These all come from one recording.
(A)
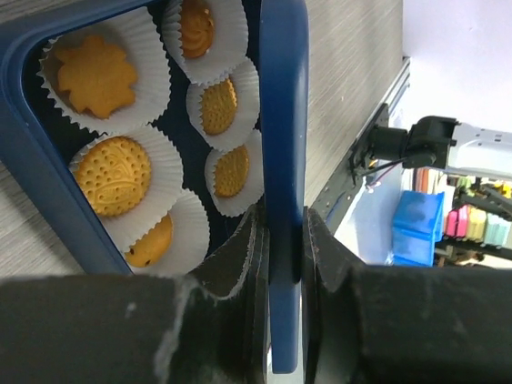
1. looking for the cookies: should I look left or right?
left
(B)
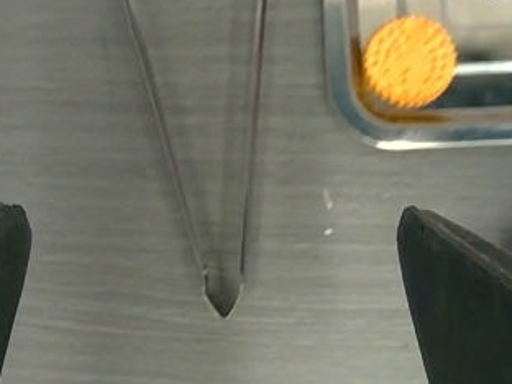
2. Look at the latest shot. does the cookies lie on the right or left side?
right
